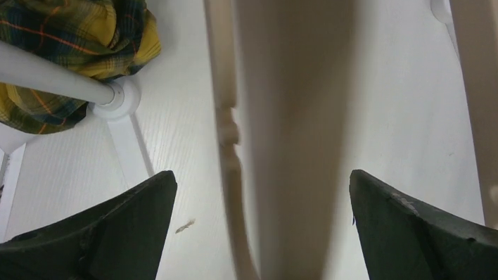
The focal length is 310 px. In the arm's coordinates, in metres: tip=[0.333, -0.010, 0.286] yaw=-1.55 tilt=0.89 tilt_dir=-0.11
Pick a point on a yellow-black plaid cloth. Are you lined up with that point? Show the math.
Yellow-black plaid cloth: at (67, 12)
Spot straight below the gripper: (231, 149)
Error right in the picture ≈ -0.154 m
Error up in the picture ≈ 0.132 m
Picture right, in the arm's axes = (cos(yaw), sin(yaw)) = (cos(-1.55), sin(-1.55)) = (0.021, -1.000)
Picture up, in the arm's axes = (-sin(yaw), cos(yaw)) = (1.000, 0.021)
Move = error right × picture right + error up × picture up = -0.154 × (0.021, -1.000) + 0.132 × (1.000, 0.021) = (0.129, 0.157) m
Goal = tip + move = (0.333, -0.010) + (0.129, 0.157) = (0.462, 0.147) m
Distance to move = √(0.129² + 0.157²) = 0.203 m
Lined up (within 0.02 m)? 0.203 ≥ 0.02, so no
